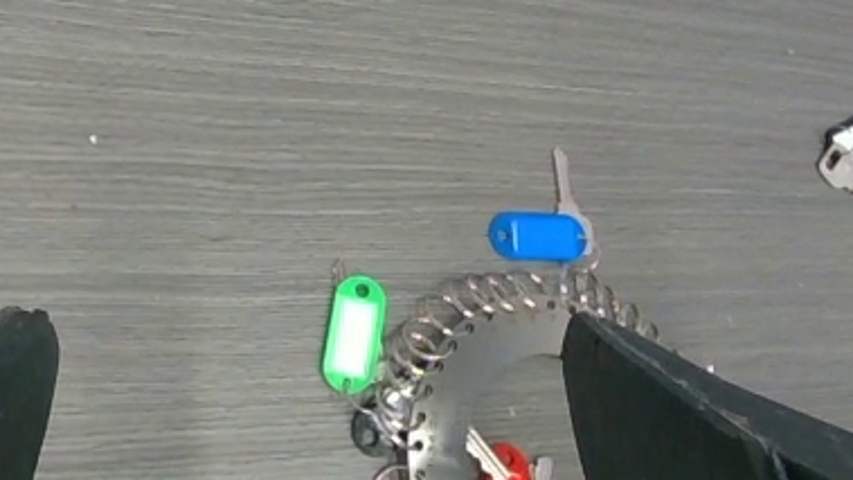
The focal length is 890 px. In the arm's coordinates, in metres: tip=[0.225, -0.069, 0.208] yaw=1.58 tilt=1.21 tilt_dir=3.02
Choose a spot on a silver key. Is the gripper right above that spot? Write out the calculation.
Silver key: pixel (838, 163)
Where the gripper would land: (137, 423)
Offset right in the image: about 0.376 m
Offset up in the image: about 0.152 m
Image right, in the arm's axes = (cos(yaw), sin(yaw)) = (cos(1.58), sin(1.58)) = (-0.009, 1.000)
Image up, in the arm's axes = (-sin(yaw), cos(yaw)) = (-1.000, -0.009)
Move = offset right * image right + offset up * image up = 0.376 * (-0.009, 1.000) + 0.152 * (-1.000, -0.009) = (-0.155, 0.375) m
New position = tip + move = (0.225, -0.069) + (-0.155, 0.375) = (0.070, 0.306) m
Length of the move = sqrt((-0.155)^2 + 0.375^2) = 0.406 m
Lined up (within 0.02 m)? 0.406 >= 0.02, so no
